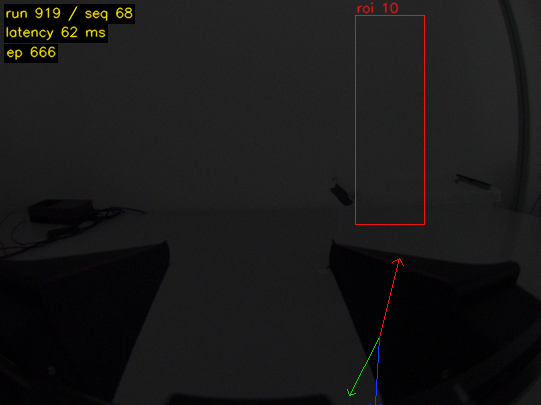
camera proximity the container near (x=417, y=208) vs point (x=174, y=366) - point (x=174, y=366)
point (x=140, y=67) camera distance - 650 mm
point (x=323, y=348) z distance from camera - 276 mm
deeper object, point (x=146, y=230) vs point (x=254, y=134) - point (x=254, y=134)
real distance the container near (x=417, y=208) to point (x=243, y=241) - 398 mm
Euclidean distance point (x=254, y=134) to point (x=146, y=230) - 418 mm
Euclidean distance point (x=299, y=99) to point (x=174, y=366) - 735 mm
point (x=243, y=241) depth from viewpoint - 591 mm
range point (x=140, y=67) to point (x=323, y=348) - 856 mm
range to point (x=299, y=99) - 733 mm
